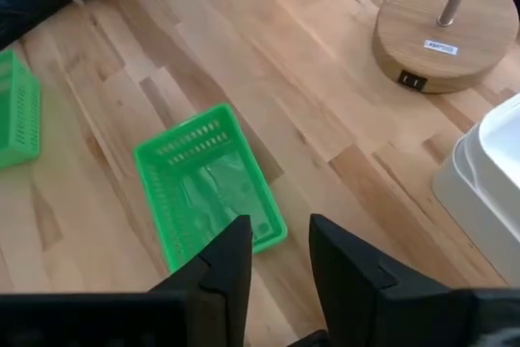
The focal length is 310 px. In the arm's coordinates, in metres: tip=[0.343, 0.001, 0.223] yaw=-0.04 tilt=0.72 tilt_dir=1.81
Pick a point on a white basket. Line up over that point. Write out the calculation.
White basket: at (517, 165)
Spot straight below the gripper: (314, 262)
Gap right in the image ≈ 0.169 m
Gap up in the image ≈ 0.071 m
Image right, in the arm's axes = (cos(yaw), sin(yaw)) = (cos(-0.04), sin(-0.04)) = (0.999, -0.040)
Image up, in the arm's axes = (-sin(yaw), cos(yaw)) = (0.040, 0.999)
Move = gap right × image right + gap up × image up = 0.169 × (0.999, -0.040) + 0.071 × (0.040, 0.999) = (0.172, 0.064) m
Goal = tip + move = (0.343, 0.001) + (0.172, 0.064) = (0.515, 0.065) m
Length of the move = √(0.172² + 0.064²) = 0.184 m
Lined up before moving (within 0.02 m)? 0.184 ≥ 0.02, so no
